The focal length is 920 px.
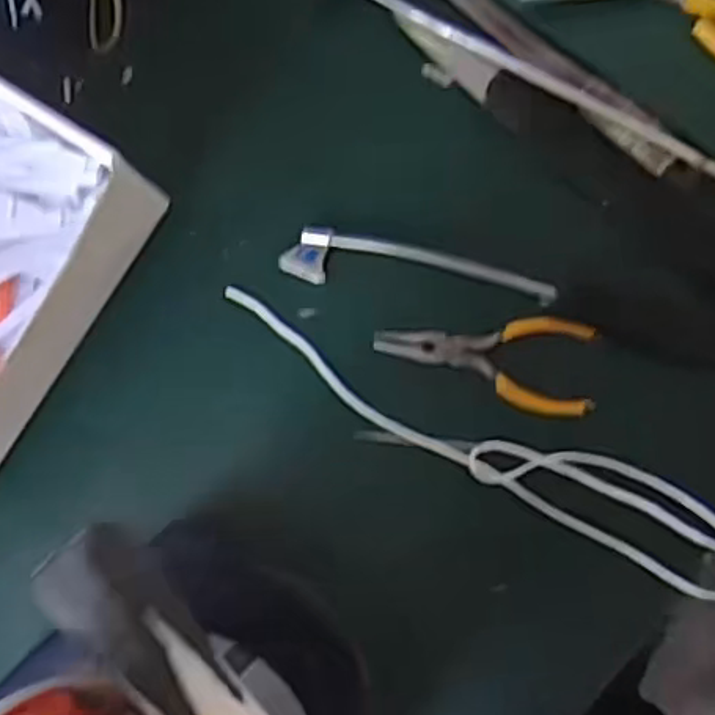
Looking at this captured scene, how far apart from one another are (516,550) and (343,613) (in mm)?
102

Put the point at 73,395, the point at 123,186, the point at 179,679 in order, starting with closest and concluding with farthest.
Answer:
the point at 179,679
the point at 123,186
the point at 73,395

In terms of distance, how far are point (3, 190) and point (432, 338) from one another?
260 mm

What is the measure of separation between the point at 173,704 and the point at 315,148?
33.5 centimetres

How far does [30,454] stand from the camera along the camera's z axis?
0.547 meters

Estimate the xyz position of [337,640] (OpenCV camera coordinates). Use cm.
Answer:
(-1.1, 15.6, 50.6)

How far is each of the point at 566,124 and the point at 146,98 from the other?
0.255 m

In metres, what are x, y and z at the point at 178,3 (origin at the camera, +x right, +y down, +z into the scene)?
(-0.112, -0.220, 0.572)

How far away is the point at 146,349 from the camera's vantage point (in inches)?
21.29

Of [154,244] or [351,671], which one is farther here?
[154,244]

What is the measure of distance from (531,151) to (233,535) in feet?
0.890

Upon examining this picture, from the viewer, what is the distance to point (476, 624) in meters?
0.507

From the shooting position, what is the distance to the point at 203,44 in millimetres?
568

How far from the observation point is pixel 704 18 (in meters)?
0.519

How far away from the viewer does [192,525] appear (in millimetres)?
508

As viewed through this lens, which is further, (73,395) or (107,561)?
(73,395)

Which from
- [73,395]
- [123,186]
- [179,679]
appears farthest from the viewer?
[73,395]

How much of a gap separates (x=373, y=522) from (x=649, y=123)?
27.1 cm

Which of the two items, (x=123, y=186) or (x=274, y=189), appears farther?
(x=274, y=189)

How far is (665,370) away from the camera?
494 mm

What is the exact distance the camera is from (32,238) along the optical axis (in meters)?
0.522

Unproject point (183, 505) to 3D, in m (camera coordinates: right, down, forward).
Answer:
(-0.098, 0.083, 0.514)

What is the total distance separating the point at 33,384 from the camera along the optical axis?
1.718ft
